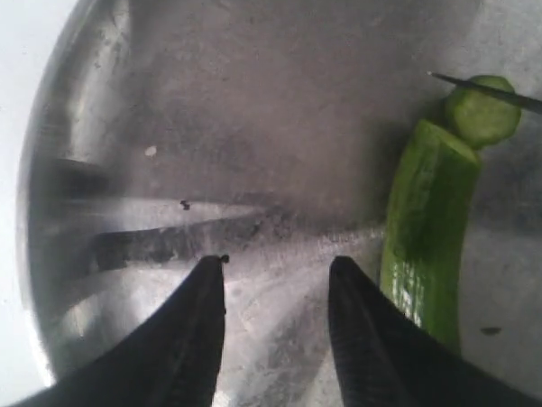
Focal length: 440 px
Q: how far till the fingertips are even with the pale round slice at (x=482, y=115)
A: Approx. 3.8 centimetres.
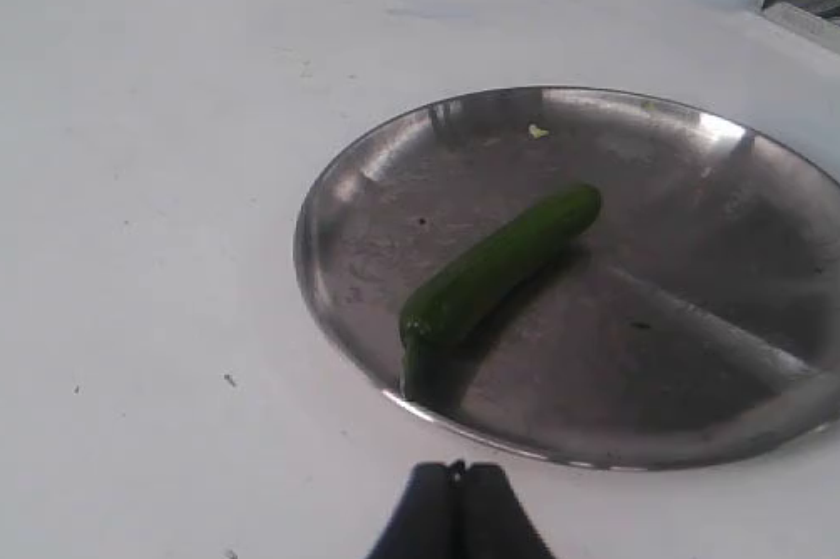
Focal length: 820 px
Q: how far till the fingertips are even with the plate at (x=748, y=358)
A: Approx. 18.0 centimetres.
